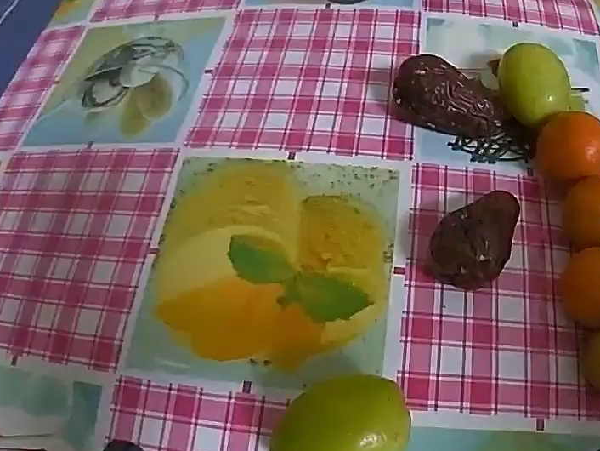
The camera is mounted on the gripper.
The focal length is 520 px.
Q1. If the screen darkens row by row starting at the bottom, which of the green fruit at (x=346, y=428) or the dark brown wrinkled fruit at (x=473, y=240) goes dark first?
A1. The green fruit.

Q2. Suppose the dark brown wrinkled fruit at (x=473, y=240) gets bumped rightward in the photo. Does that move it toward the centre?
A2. No.

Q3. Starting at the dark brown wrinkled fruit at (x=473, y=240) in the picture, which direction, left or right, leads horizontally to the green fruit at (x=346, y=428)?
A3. Left.

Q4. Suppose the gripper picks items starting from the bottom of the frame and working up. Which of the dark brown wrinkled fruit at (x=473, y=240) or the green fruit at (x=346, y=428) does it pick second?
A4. The dark brown wrinkled fruit.

